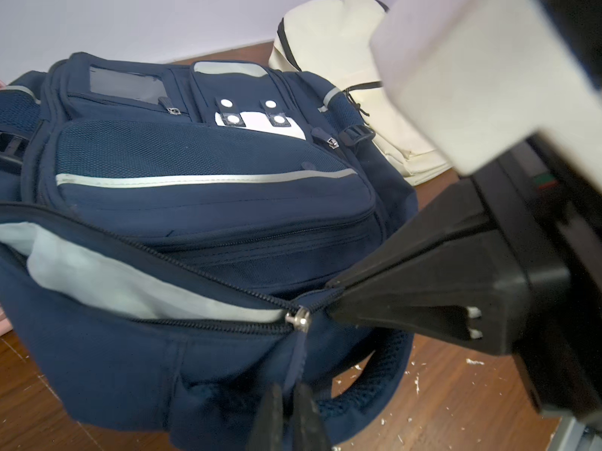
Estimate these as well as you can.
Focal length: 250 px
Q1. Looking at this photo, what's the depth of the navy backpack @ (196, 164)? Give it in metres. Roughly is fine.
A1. Around 0.17 metres.

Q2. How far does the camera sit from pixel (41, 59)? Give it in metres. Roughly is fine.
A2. I'd estimate 0.36 metres.

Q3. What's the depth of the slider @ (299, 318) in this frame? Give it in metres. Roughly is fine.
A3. Looks like 0.11 metres.

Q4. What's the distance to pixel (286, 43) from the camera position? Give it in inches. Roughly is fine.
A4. 16 inches.

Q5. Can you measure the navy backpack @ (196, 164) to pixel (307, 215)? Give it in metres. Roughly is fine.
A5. About 0.09 metres.

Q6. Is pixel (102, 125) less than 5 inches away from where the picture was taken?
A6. no

